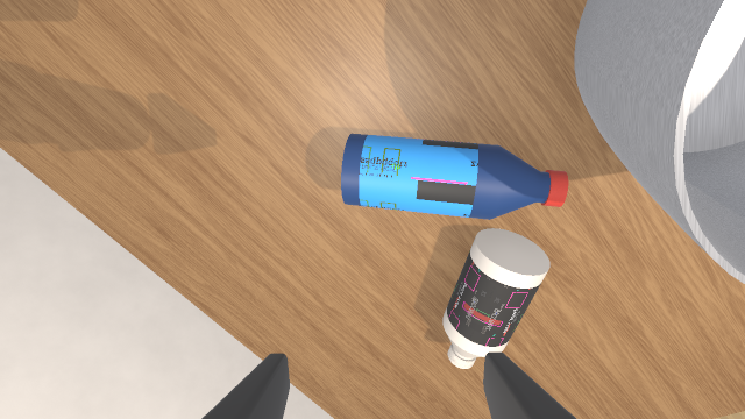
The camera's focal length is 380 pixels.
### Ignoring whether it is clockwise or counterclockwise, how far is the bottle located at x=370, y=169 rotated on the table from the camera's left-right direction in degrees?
Approx. 1 deg.

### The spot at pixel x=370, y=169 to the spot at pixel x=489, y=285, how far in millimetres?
Approx. 148 millimeters.

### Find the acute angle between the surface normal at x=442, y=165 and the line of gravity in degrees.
Approx. 42 deg.

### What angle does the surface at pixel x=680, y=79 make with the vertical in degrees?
Approx. 0 deg.

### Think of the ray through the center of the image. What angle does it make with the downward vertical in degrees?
Approx. 31 deg.

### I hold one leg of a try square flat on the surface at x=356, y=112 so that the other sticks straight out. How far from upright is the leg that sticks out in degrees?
Approx. 0 deg.

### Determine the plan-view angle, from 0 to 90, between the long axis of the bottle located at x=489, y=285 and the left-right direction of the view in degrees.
Approx. 79 deg.

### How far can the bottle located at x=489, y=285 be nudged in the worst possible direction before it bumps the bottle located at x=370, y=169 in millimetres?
Approx. 27 millimeters.

